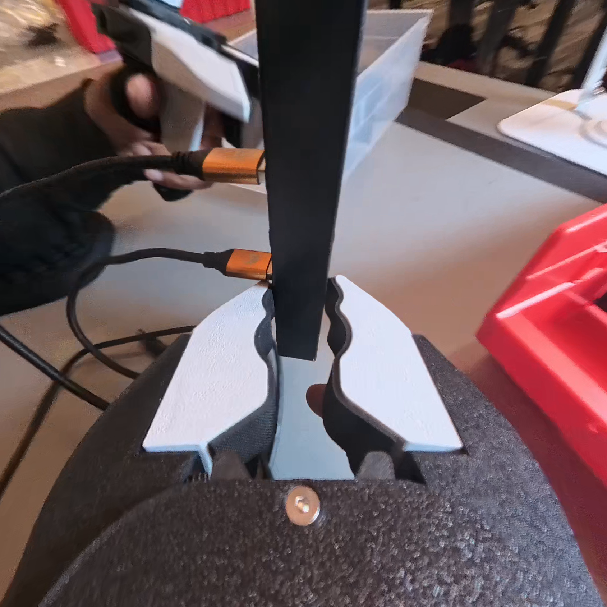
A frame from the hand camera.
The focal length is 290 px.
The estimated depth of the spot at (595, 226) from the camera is 12.9 cm.
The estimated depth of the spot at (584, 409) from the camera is 13.0 cm.
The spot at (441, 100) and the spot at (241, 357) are 52.1 cm apart.
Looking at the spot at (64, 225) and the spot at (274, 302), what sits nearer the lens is the spot at (274, 302).
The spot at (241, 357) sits 8.5 cm from the camera.
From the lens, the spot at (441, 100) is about 43.1 cm away.
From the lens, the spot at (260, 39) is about 5.8 cm away.
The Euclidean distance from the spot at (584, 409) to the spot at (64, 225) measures 39.1 cm.
